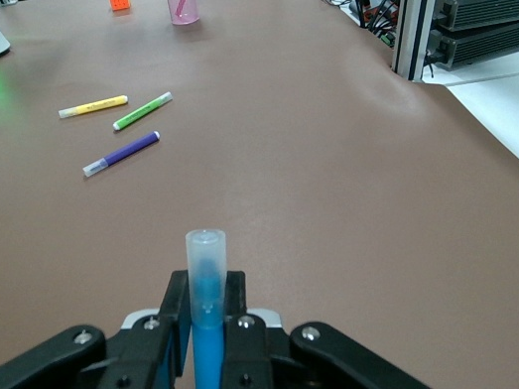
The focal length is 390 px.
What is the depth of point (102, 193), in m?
0.547
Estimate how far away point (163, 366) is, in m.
0.102
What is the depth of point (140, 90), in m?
0.795
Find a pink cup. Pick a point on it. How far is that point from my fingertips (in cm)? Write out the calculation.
Where the fingertips would meet: at (208, 292), depth ≈ 16.4 cm
Pink cup: at (181, 2), depth ≈ 107.2 cm
Ahead = object depth − fingertip depth = 107.2 − 16.4 = 90.8 cm
Right of the fingertips ≈ -13.6 cm
Down from the fingertips ≈ -48.0 cm
Straight-line distance = √(ahead² + right² + down²) = √(90.8² + (-13.6)² + (-48.0)²) = 103.6 cm
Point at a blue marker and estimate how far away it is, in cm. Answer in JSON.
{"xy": [205, 296], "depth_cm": 14.7}
